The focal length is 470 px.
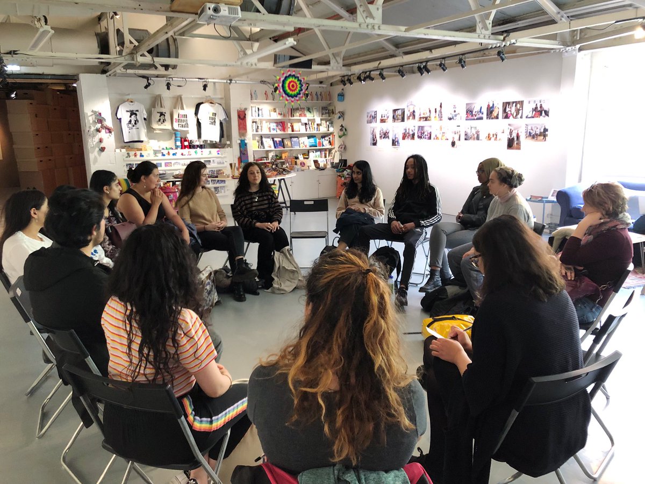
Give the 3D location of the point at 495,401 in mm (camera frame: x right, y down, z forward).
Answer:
(604, 559, 1654)

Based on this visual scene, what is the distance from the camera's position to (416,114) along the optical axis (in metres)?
9.20

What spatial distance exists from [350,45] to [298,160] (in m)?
4.54

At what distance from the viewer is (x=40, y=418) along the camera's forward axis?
8.30 feet

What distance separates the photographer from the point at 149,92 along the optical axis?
9594 mm

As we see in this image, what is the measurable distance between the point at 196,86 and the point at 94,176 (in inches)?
269

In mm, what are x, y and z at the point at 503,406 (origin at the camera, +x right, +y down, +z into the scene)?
(630, 572, 1643)

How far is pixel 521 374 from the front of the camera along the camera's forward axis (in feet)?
5.28

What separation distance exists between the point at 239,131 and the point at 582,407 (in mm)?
9541

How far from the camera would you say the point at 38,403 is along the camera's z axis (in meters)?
2.79

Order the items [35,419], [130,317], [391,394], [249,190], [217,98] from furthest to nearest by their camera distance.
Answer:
[217,98]
[249,190]
[35,419]
[130,317]
[391,394]

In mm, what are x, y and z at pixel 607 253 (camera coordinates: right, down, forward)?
(1683, 68, 2799)

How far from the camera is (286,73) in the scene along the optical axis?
8.91m

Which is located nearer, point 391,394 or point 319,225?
point 391,394

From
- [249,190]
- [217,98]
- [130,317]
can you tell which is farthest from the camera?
[217,98]

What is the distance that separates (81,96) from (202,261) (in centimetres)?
505

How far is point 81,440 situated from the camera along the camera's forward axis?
2.41 metres

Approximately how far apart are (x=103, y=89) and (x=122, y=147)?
3.74 ft

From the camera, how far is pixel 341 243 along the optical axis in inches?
194

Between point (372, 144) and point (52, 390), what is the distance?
8.75 m

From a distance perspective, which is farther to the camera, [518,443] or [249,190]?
[249,190]

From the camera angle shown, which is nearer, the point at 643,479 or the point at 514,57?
the point at 643,479

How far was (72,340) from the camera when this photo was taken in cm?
178
